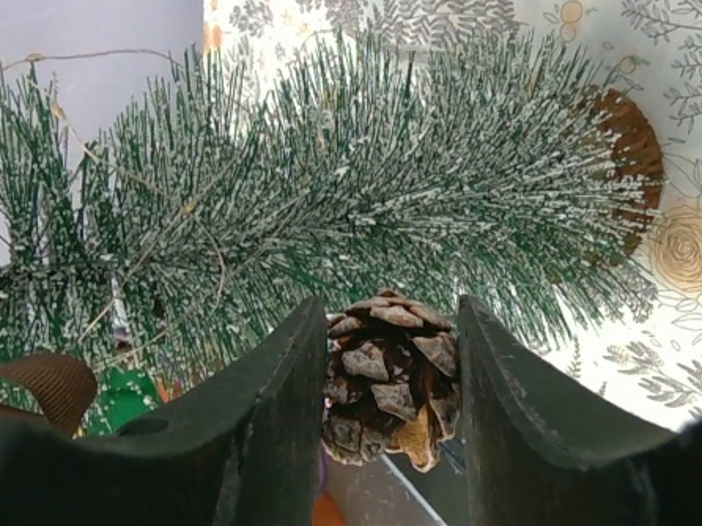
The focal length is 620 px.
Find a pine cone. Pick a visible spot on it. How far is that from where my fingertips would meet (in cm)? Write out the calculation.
Where the fingertips would meet: at (389, 312), depth ≈ 14.9 cm
Pine cone: at (392, 386), depth ≈ 13.3 cm
Ahead = object depth - fingertip depth = 13.3 - 14.9 = -1.6 cm
Right of the fingertips ≈ 0.1 cm
Down from the fingertips ≈ 1.4 cm
Straight-line distance = √(ahead² + right² + down²) = √((-1.6)² + 0.1² + 1.4²) = 2.1 cm
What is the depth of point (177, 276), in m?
0.196
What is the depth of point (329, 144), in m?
0.200
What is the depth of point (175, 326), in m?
0.191
